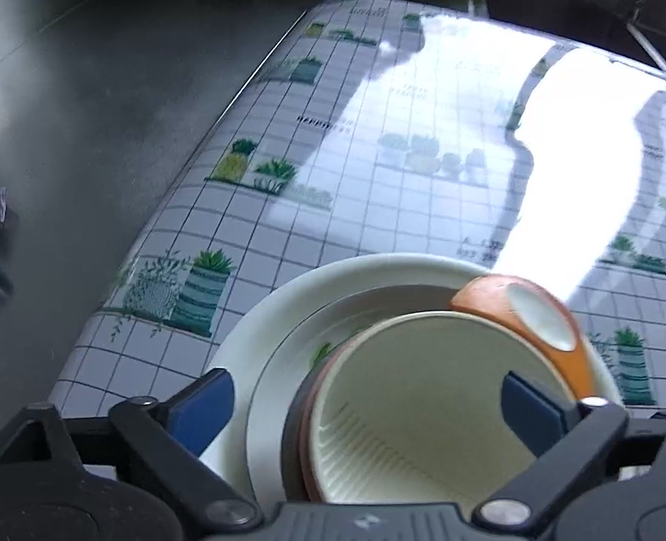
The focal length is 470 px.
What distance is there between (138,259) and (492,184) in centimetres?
29.1

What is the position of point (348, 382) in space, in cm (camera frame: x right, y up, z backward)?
(0.6, -4.2, -17.3)

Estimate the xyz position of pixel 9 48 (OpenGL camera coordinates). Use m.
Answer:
(-0.579, 0.381, -0.612)

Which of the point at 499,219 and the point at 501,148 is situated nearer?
the point at 499,219

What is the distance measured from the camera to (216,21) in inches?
25.52

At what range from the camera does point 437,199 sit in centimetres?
36.8

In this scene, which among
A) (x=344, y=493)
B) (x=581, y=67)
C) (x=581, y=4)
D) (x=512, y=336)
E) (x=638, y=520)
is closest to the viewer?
(x=638, y=520)

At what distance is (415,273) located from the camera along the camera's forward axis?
272 millimetres

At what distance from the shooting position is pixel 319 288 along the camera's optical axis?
261mm

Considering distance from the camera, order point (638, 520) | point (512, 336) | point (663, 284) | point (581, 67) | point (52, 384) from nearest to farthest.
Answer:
point (638, 520), point (512, 336), point (52, 384), point (663, 284), point (581, 67)

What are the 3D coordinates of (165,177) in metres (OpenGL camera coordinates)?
(-0.155, 0.084, -0.407)

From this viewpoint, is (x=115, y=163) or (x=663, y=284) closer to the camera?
(x=663, y=284)

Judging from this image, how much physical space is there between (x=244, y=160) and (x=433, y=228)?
15.8 cm

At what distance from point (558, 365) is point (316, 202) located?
8.64 inches

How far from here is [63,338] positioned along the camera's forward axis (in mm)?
298

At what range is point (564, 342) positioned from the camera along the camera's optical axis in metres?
0.194

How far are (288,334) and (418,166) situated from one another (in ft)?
0.698

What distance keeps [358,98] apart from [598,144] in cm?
26.7

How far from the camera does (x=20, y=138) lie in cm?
44.8

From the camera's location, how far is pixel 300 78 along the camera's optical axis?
1.493 ft

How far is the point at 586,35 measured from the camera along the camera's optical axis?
0.779 metres

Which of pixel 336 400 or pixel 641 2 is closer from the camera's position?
pixel 336 400

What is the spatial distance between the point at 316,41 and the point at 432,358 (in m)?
0.465
